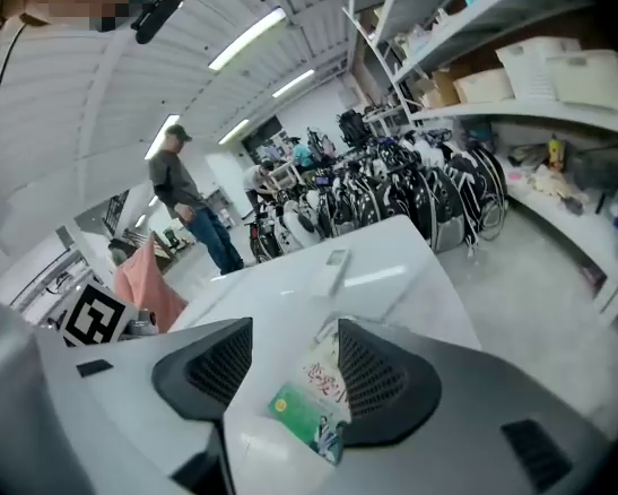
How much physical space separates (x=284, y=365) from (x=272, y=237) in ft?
3.636

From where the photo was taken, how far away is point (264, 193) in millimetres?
2768

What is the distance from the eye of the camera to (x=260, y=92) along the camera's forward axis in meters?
3.303

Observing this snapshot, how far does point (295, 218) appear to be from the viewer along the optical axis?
1.203m

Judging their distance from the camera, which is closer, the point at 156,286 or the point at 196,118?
the point at 156,286

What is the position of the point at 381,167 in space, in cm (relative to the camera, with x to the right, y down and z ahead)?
(56.6, -60.2, 118.5)

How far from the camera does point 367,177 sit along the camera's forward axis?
3.374 feet

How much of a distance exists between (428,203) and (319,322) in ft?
2.245

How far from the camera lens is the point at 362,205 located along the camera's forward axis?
2.597 ft

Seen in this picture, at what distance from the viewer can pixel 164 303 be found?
0.733m

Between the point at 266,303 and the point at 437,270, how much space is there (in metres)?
0.421

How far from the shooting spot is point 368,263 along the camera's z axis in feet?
1.293

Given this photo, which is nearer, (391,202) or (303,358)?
(303,358)

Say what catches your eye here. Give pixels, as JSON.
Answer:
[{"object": "book", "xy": [318, 401]}]

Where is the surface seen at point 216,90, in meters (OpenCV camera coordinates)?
(-1.772, -3.116, 2.271)

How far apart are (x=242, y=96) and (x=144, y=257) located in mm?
4476

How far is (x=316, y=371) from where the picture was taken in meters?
0.242
